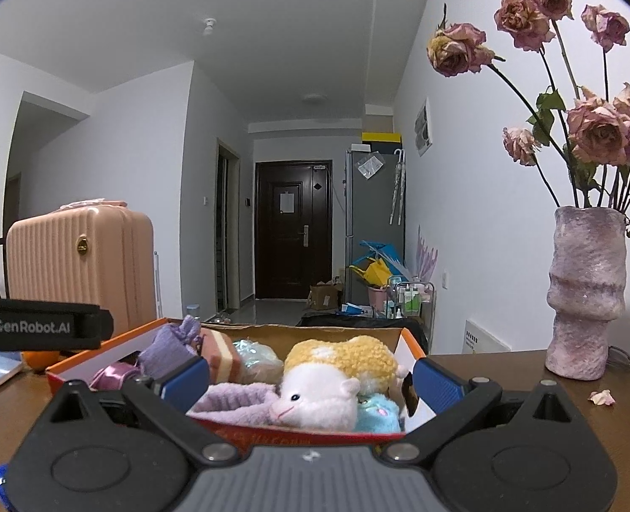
lens-to-pouch @ column 168, row 353 distance	0.2 metres
the white-and-yellow plush hamster @ column 333, row 381 depth from viewpoint	0.2 metres
the surface at column 323, row 188 vs the surface at column 357, row 258 closest	the surface at column 357, row 258
viewer distance to the surface at column 112, row 163	2.6 metres
the surface at column 258, row 197 distance from lens	4.7 metres
camera depth of the surface at column 452, row 274	1.5 metres
the surface at column 417, row 278 camera distance	2.1 metres
the white-and-yellow plush hamster @ column 333, row 381 → the surface at column 437, row 159 length	1.9 metres
